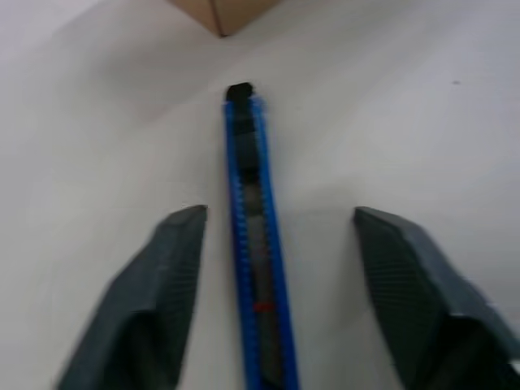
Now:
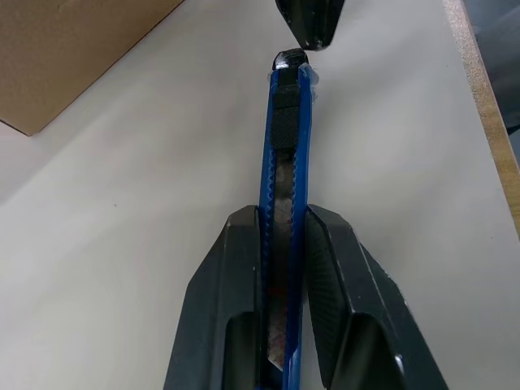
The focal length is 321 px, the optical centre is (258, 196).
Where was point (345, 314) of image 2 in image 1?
on the gripper
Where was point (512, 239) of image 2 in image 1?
out of view
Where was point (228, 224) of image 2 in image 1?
on the gripper
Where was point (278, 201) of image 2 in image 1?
moved
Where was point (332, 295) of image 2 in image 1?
on the gripper
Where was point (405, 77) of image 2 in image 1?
out of view
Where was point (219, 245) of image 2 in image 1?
on the gripper
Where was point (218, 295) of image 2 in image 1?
on the gripper
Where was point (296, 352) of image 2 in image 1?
on the gripper
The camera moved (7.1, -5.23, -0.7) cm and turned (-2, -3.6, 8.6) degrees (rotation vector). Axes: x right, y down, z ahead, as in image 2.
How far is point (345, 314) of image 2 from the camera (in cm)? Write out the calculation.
Same point in image 1: it moves with the camera, so can't triangulate
Depth ≈ 6.0 cm
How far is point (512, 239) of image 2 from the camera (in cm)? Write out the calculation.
Same point in image 1: out of view, so can't triangulate
Depth ≈ 9.2 cm
